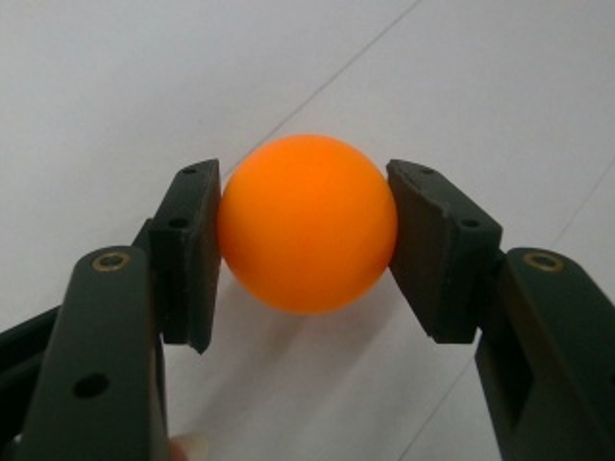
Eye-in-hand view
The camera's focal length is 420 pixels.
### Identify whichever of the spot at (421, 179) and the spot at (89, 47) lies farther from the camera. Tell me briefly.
Probably the spot at (89, 47).

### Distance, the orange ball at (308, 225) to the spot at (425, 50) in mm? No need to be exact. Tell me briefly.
Best guess: 107 mm.

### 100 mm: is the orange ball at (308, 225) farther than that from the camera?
no

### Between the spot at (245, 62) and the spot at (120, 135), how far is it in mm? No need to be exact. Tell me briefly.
Straight line: 52 mm.

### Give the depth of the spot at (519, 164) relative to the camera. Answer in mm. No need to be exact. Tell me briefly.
143 mm, roughly.

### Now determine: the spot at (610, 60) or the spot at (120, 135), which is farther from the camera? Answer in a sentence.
The spot at (610, 60) is further away.

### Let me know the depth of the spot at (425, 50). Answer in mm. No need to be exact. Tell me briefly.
158 mm or so.

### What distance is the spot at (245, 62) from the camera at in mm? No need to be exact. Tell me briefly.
Approximately 151 mm.

